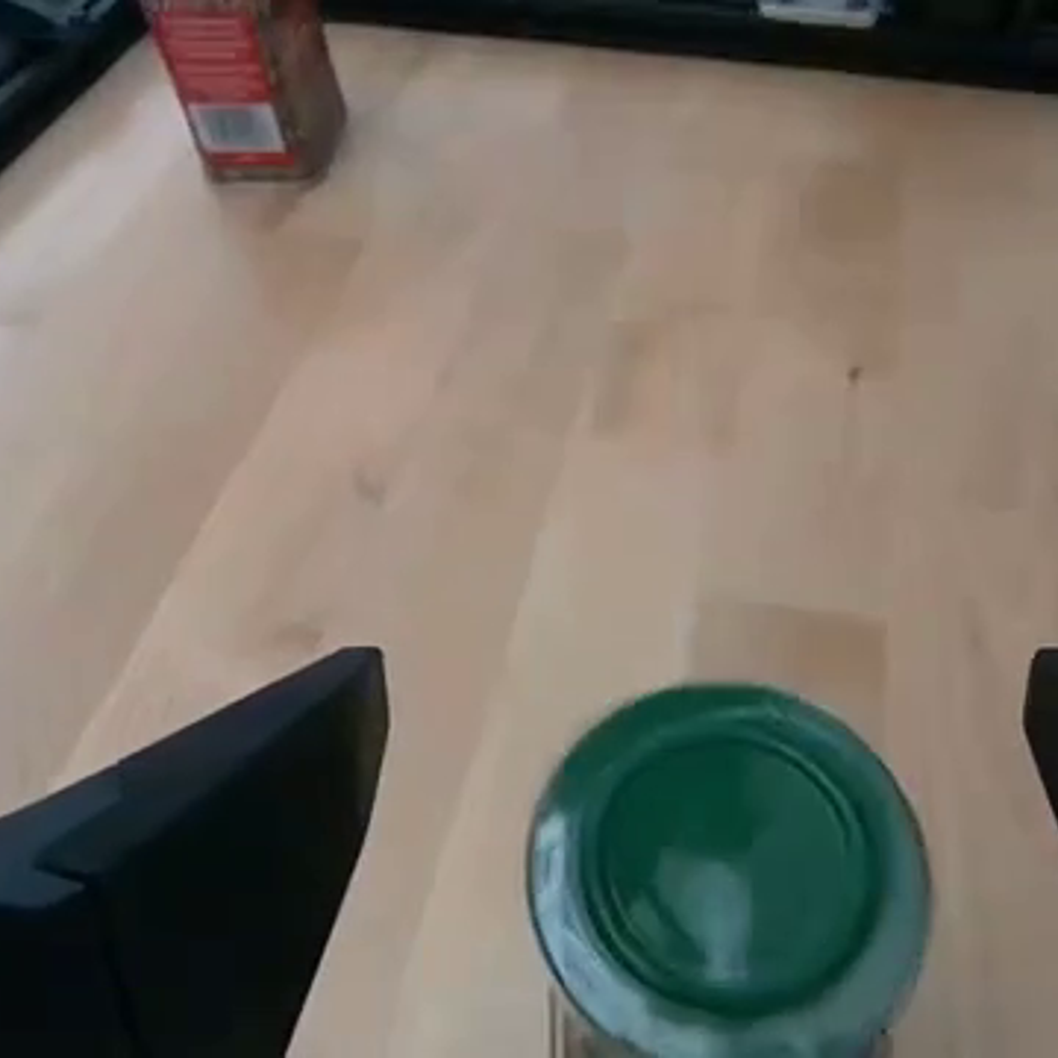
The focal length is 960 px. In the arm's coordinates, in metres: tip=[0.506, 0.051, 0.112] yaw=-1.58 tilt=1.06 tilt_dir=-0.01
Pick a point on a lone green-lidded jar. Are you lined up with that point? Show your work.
Lone green-lidded jar: at (733, 862)
Spot straight below the gripper: (704, 723)
Gap right in the image ≈ 0.003 m
Gap up in the image ≈ -0.016 m
Image right, in the arm's axes = (cos(yaw), sin(yaw)) = (cos(-1.58), sin(-1.58)) = (-0.009, -1.000)
Image up, in the arm's axes = (-sin(yaw), cos(yaw)) = (1.000, -0.009)
Move = gap right × image right + gap up × image up = 0.003 × (-0.009, -1.000) + (-0.016) × (1.000, -0.009) = (-0.016, -0.003) m
New position = tip + move = (0.506, 0.051) + (-0.016, -0.003) = (0.490, 0.048) m
Length of the move = √((-0.016)² + (-0.003)²) = 0.016 m
Lined up (within 0.02 m)? 0.016 < 0.02, so yes
